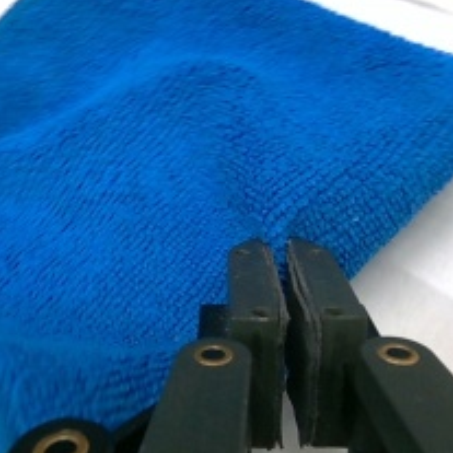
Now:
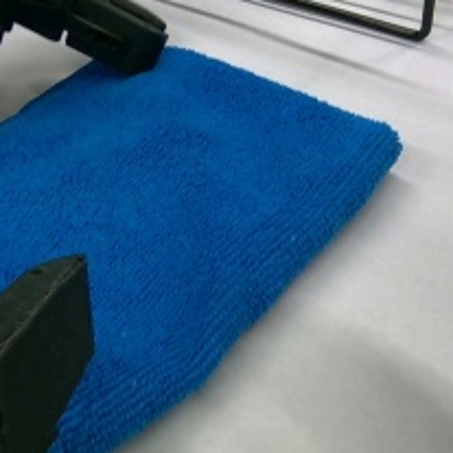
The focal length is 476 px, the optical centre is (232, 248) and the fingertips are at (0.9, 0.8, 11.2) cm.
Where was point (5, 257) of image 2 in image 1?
[5, 239]
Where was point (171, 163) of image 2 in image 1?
[205, 112]
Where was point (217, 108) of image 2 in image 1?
[258, 48]
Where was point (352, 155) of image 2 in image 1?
[444, 108]
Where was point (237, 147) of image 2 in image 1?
[286, 95]
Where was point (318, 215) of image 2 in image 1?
[395, 187]
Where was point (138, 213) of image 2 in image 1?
[172, 181]
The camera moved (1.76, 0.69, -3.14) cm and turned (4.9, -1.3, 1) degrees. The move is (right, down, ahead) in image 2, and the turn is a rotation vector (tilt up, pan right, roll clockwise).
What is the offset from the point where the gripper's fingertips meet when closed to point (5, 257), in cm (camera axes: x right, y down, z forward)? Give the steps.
Match in image 1: (5, 239)
Lens distortion: small
Without the rotation = (5, 239) rotated by (-4.9, 1.3, -1) degrees = (18, 283)
Parallax in y = 283 - 257 = 26 px
Pixels from centre = 283 - 248 = 35 px
Depth = (focal length × move down - pixels from centre × move ahead) / parallax = (476 × 0.69 - 35 × (-3.14)) / 26 = (328.44 - (-109.9)) / 26 = 438.34 / 26 = 16.9 cm
Right of the camera = (x - centre x) × depth / focal length = (5 - 232) × 16.9 / 476 = -8.1 cm
Down from the camera = (y - centre y) × depth / focal length = (257 - 248) × 16.9 / 476 = 0.3 cm
Offset = (right, down, depth) - fingertips = (-8.1, 0.3, 16.9) - (0.9, 0.8, 11.2) = (-9.0, -0.5, 5.7) cm
If I closed now, would that point be between the fingertips? no
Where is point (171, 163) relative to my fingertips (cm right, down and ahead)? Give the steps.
Match in image 1: (205, 112)
Lens distortion: small
Without the rotation = (205, 112) rotated by (-4.9, 1.3, -1) degrees = (214, 156)
Parallax in x = 214 - 171 = 43 px
Pixels from centre = 214 - 232 = -18 px
Depth = (focal length × move right - pixels from centre × move ahead) / parallax = (476 × 1.76 - (-18) × (-3.14)) / 43 = (837.76 - 56.52) / 43 = 781.24 / 43 = 18.2 cm
Right of the camera = (x - centre x) × depth / focal length = (171 - 232) × 18.2 / 476 = -2.3 cm
Down from the camera = (y - centre y) × depth / focal length = (163 - 248) × 18.2 / 476 = -3.2 cm
Offset = (right, down, depth) - fingertips = (-2.3, -3.2, 18.2) - (0.9, 0.8, 11.2) = (-3.2, -4.0, 7.0) cm
If I closed now, would that point be between the fingertips? no
